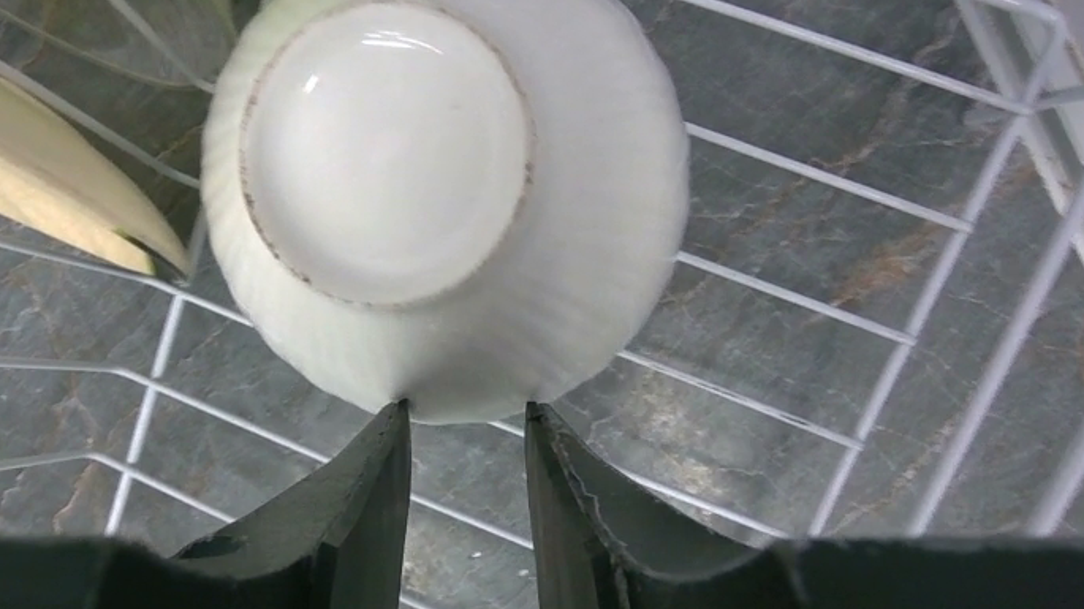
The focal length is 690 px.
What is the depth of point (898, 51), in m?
0.185
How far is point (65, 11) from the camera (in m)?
0.222
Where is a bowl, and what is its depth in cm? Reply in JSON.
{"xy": [447, 139], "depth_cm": 12.3}
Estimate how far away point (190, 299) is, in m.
0.228
